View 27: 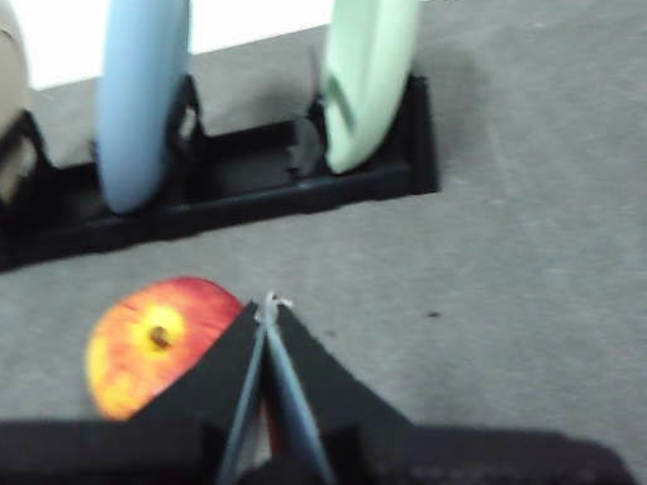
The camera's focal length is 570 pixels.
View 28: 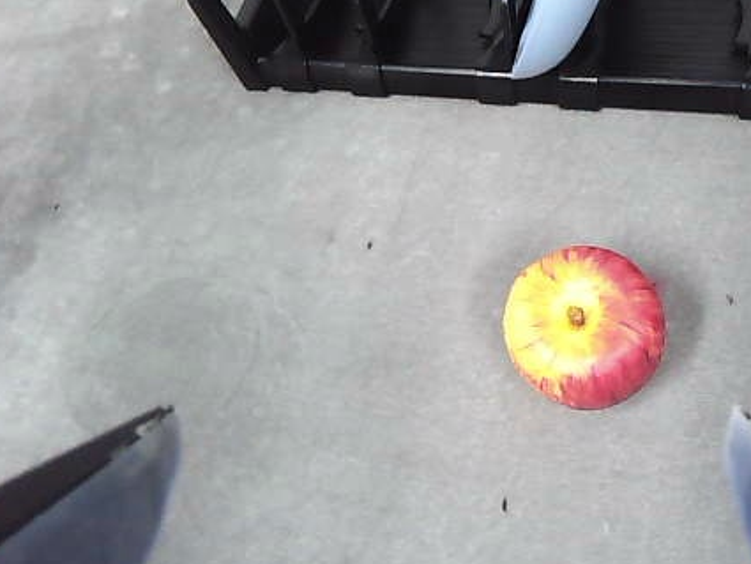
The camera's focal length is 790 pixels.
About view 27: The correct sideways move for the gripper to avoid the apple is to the right.
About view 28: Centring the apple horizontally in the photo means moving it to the left.
